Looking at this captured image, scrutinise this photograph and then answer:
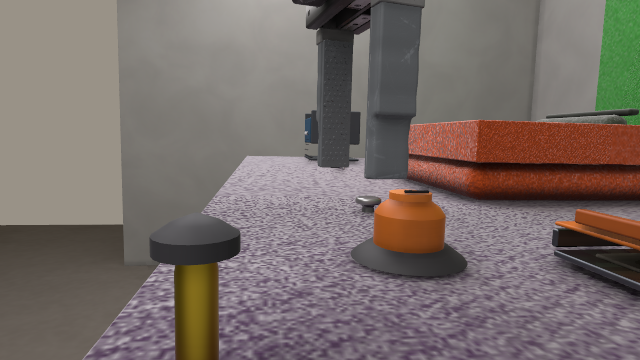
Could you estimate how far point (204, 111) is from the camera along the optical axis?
2.501 metres

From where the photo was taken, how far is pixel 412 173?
80.7 centimetres

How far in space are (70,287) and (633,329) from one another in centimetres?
253.9

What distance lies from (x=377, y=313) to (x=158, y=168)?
2.525 m

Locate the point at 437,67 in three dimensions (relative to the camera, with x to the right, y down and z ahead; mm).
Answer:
(794, -760, 2681)

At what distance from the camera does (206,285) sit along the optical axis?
0.125 m

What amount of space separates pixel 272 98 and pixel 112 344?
246.4 cm

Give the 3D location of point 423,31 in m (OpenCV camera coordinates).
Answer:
(0.689, -0.988, 2.641)

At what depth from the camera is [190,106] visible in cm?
248.6

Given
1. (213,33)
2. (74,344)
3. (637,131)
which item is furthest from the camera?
(213,33)

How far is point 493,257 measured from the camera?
0.310 m

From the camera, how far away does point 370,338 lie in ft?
0.590

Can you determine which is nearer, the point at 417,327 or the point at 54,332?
the point at 417,327

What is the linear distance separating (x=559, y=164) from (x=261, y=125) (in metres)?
2.113

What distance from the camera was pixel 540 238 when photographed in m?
0.375

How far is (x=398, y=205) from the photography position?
282 mm

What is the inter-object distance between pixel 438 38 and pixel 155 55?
5.985 ft

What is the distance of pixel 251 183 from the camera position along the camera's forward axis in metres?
0.748

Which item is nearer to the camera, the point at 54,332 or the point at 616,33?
the point at 54,332

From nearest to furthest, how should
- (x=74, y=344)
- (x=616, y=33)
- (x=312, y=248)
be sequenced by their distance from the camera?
(x=312, y=248), (x=74, y=344), (x=616, y=33)

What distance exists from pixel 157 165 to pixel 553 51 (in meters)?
2.665

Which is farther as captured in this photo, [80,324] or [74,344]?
[80,324]

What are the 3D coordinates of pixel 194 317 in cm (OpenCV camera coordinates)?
(-3.9, 4.3, 12.4)
